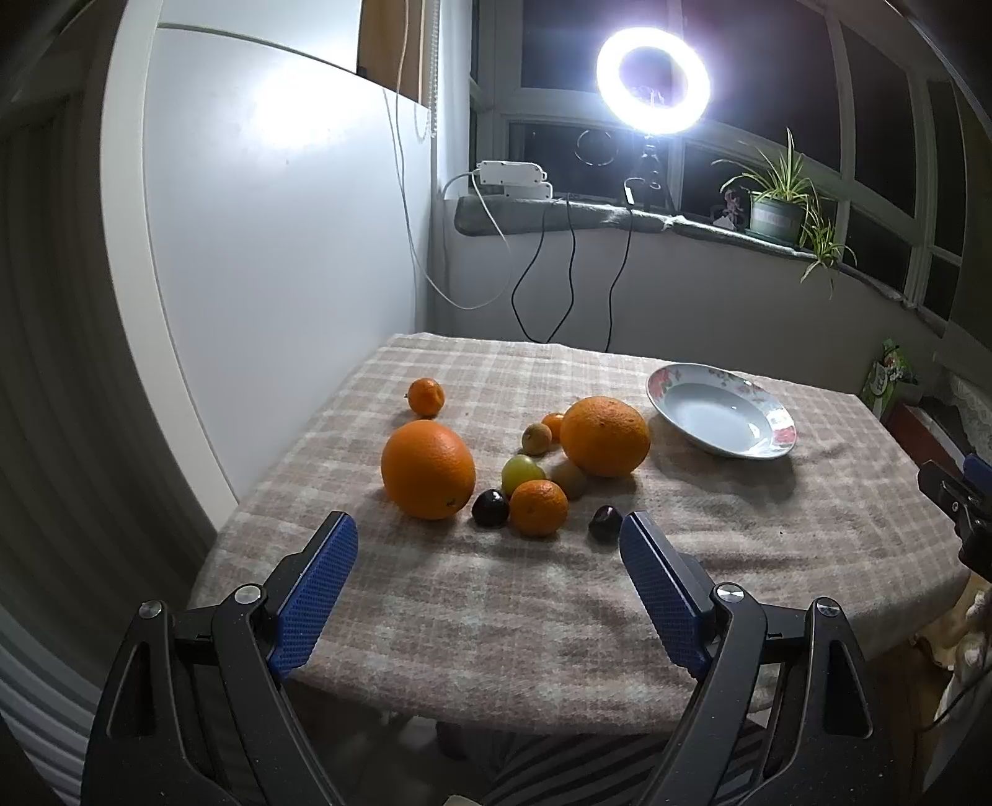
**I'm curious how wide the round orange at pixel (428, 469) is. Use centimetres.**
7 centimetres.

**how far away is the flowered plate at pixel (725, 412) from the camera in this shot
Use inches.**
15 inches.

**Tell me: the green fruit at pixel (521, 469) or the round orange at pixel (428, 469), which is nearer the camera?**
The round orange.

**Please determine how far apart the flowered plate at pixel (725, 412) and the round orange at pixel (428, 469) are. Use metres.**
0.34 metres.

